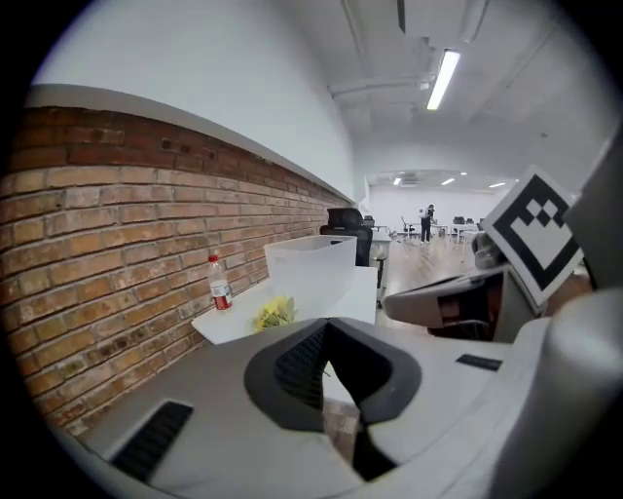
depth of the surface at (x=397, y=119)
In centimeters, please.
214.3 cm

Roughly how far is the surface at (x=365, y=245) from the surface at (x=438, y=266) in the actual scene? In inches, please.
103.2 in

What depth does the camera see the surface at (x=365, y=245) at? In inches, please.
44.7 in

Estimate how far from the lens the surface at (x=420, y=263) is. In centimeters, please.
285.0 cm

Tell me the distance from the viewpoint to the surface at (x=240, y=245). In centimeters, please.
63.8 cm

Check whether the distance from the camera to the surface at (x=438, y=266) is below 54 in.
no

